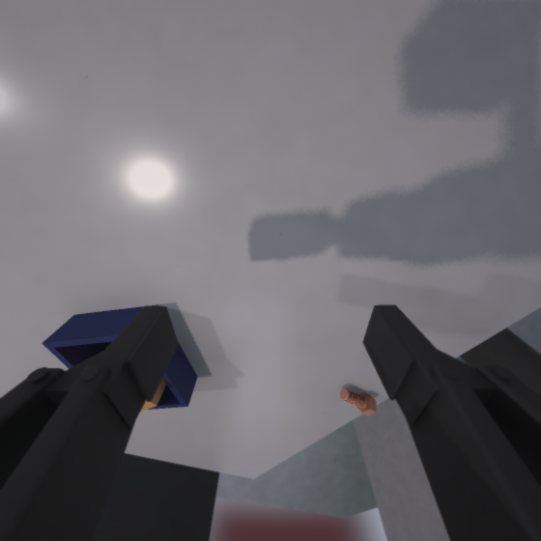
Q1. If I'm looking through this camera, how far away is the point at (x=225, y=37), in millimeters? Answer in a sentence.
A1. In camera coordinates, the point at (x=225, y=37) has a depth of 97 mm.

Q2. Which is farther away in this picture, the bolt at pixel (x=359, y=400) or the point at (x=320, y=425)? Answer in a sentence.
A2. Of the bolt at pixel (x=359, y=400) and the point at (x=320, y=425), the more remote from the camera is the point at (x=320, y=425).

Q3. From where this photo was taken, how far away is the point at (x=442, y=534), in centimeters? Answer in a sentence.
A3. The camera sees the point at (x=442, y=534) at a depth of 104.1 cm.

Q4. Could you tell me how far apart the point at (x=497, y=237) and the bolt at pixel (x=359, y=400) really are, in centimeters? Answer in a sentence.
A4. The straight-line distance between the point at (x=497, y=237) and the bolt at pixel (x=359, y=400) is 20.1 cm.

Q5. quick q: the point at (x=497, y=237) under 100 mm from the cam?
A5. No.

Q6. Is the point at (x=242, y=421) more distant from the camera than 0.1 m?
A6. Yes.

